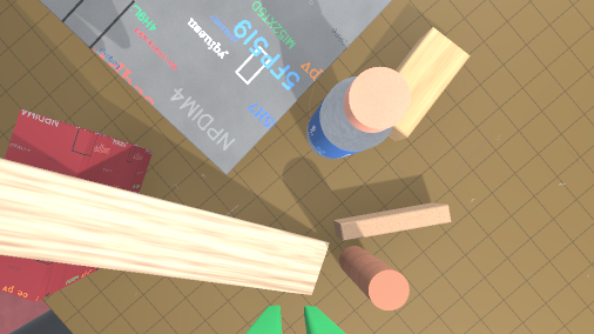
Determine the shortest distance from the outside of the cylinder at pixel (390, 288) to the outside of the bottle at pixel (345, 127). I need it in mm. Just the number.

72

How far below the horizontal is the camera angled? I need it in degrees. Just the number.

84

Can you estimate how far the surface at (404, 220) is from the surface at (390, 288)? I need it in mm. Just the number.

72

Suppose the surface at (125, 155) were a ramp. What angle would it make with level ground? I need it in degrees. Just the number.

90

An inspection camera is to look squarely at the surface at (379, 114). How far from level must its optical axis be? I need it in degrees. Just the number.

90

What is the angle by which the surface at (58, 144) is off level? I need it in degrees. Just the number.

0

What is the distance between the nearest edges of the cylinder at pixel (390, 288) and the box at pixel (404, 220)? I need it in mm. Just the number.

10

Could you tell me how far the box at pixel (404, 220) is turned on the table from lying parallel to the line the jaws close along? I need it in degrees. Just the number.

11

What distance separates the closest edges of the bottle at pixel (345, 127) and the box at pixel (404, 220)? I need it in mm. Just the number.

49

